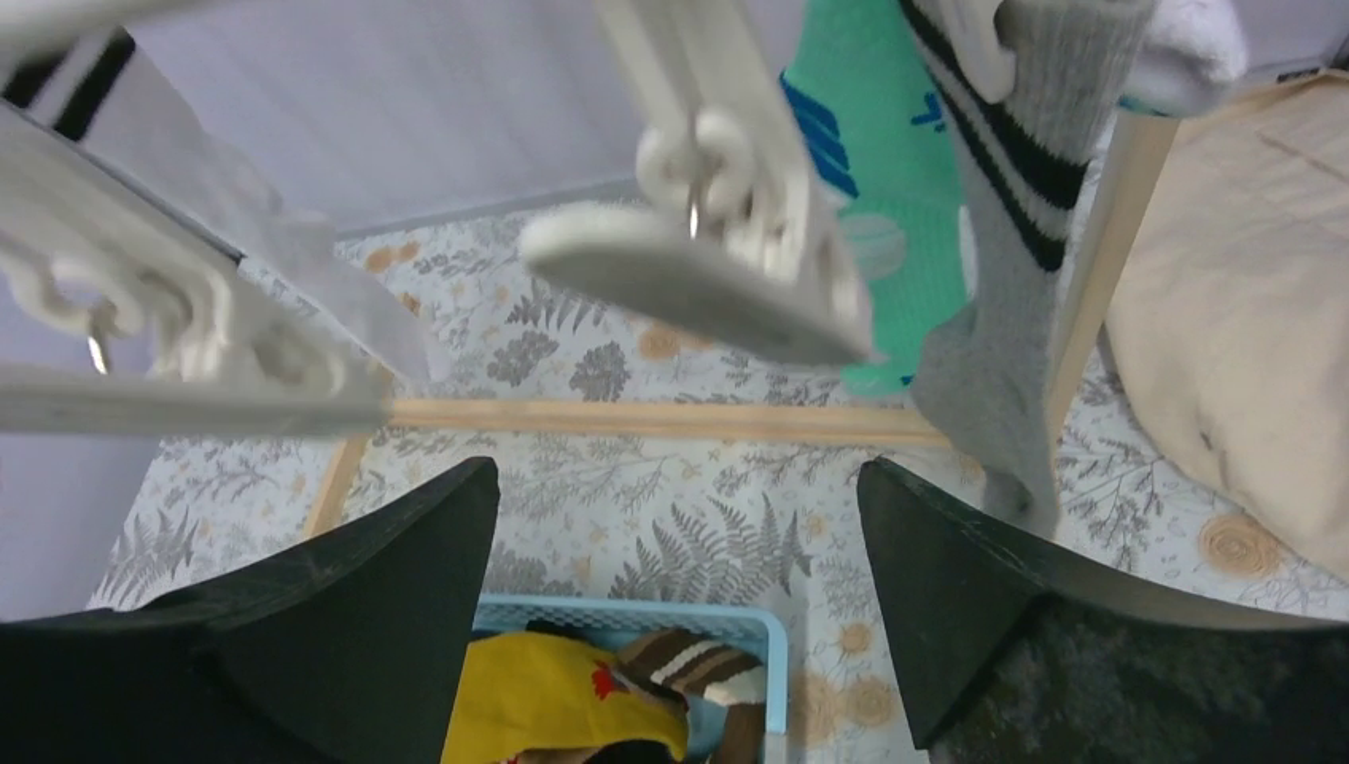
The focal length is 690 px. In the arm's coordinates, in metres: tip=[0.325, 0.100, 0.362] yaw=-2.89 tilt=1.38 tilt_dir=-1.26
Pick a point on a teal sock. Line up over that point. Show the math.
Teal sock: pixel (859, 88)
Where the gripper would land: (861, 664)
Error right in the picture ≈ 0.056 m
Error up in the picture ≈ 0.196 m
Picture right, in the arm's axes = (cos(yaw), sin(yaw)) = (cos(-2.89), sin(-2.89)) = (-0.969, -0.249)
Picture up, in the arm's axes = (-sin(yaw), cos(yaw)) = (0.249, -0.969)
Move = error right × picture right + error up × picture up = 0.056 × (-0.969, -0.249) + 0.196 × (0.249, -0.969) = (-0.005, -0.204) m
Target = tip + move = (0.325, 0.100) + (-0.005, -0.204) = (0.320, -0.104) m
Distance to move = √((-0.005)² + (-0.204)²) = 0.204 m
Already lined up (within 0.02 m)? 0.204 ≥ 0.02, so no
